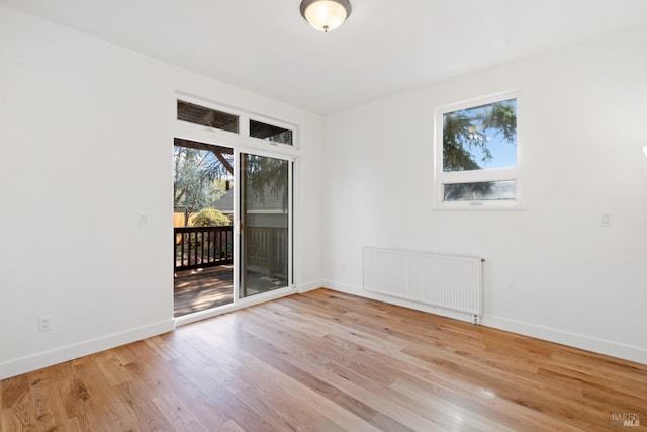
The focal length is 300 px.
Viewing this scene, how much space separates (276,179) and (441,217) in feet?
7.61

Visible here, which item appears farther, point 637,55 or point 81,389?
point 637,55

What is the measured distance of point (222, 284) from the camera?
506 cm

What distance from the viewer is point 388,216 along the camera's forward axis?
4141 millimetres

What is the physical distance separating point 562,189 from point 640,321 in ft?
4.10

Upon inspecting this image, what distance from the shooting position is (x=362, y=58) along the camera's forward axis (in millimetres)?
3047

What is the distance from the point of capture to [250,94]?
389 centimetres

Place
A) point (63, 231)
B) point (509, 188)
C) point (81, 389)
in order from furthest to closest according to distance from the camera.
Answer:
point (509, 188) > point (63, 231) > point (81, 389)

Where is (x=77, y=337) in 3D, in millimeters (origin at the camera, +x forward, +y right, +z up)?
(2598, -2136, -1053)

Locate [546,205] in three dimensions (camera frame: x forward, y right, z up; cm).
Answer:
(295, 220, 10)

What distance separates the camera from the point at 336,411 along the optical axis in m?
1.88

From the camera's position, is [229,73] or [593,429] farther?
[229,73]

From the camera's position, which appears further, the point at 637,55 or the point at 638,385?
the point at 637,55

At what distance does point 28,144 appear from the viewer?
238cm

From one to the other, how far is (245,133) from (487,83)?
9.57 ft

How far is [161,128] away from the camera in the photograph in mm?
3102

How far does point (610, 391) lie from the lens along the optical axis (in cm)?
209

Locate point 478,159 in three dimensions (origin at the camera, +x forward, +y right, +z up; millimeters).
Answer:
(3453, 1790, 653)

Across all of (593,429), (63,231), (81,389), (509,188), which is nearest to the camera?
(593,429)

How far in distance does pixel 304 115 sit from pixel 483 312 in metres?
3.60

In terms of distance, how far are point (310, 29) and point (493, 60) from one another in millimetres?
1943

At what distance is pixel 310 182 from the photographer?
481cm

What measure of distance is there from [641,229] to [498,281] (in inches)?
47.8
